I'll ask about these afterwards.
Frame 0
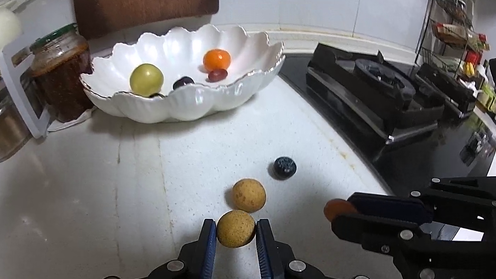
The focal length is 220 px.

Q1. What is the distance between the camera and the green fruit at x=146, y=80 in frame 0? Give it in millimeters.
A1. 248 mm

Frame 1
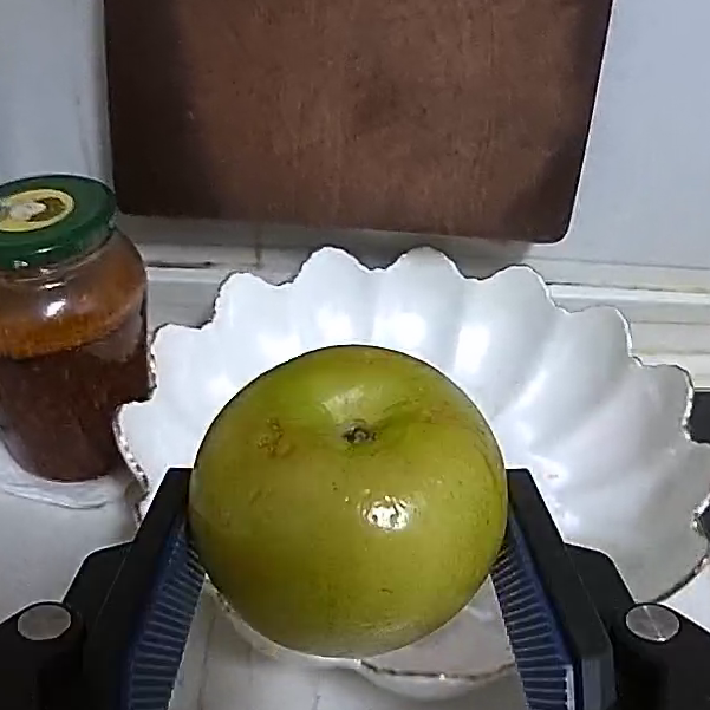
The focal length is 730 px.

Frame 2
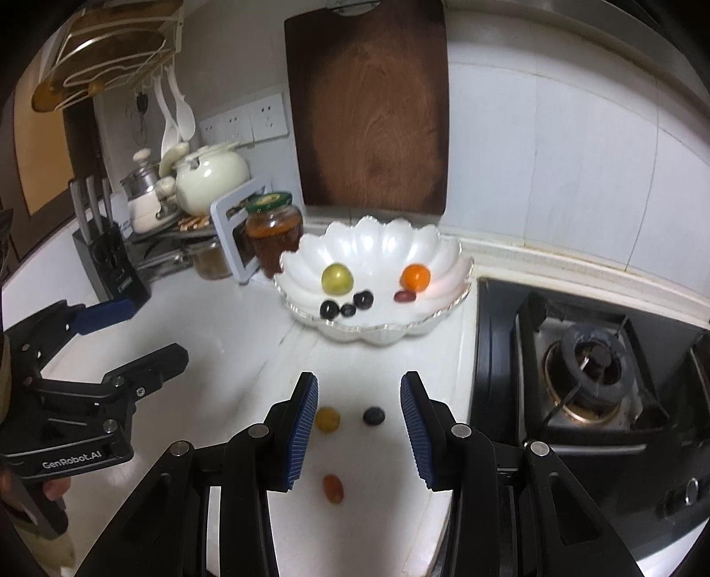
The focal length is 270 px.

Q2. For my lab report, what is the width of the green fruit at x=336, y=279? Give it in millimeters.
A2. 48 mm

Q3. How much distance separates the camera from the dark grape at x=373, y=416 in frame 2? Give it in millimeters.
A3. 259 mm

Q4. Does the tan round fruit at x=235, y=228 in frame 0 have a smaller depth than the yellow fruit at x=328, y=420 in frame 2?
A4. Yes

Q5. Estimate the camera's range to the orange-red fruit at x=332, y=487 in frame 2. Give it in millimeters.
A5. 203 mm

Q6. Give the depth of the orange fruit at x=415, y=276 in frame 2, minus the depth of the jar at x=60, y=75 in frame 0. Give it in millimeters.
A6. 190 mm

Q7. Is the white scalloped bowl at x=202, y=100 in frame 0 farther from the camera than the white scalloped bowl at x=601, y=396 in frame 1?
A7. No

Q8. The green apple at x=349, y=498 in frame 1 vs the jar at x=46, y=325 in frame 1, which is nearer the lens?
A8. The green apple

